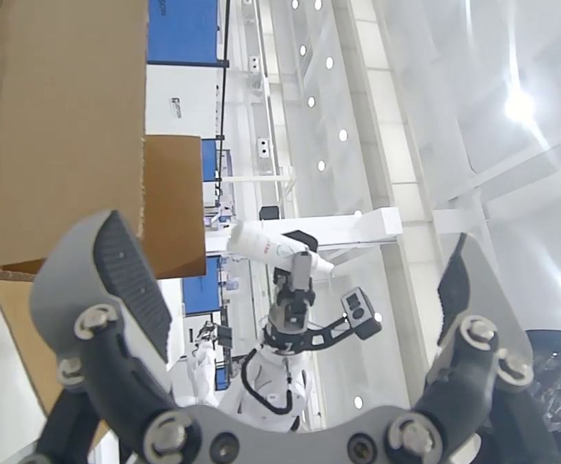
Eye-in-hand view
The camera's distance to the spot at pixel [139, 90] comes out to 0.15 metres.
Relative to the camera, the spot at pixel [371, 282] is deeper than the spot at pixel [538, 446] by 5.70 metres.
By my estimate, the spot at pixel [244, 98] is 6.77 metres from the camera.
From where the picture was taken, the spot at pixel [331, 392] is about 6.19 metres away.
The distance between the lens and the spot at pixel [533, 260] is 3.82 metres.
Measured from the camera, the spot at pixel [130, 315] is 0.09 metres away.
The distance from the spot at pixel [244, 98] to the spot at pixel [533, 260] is 5.79 metres.
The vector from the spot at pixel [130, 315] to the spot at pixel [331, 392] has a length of 6.87 metres.
